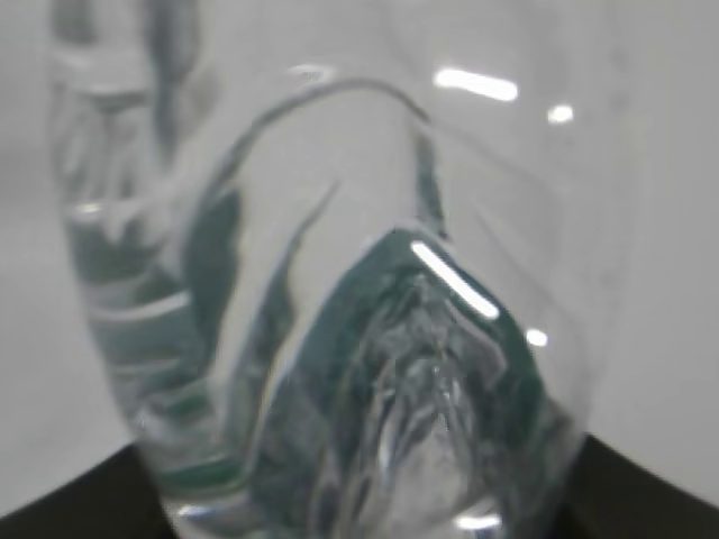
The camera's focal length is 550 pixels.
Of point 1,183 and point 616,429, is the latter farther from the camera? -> Yep.
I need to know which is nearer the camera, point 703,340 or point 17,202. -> Point 17,202.
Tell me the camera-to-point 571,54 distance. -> Approximately 37.5 cm.
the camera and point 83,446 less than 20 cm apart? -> Nope.
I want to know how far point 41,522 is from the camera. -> Approximately 6.0 cm.
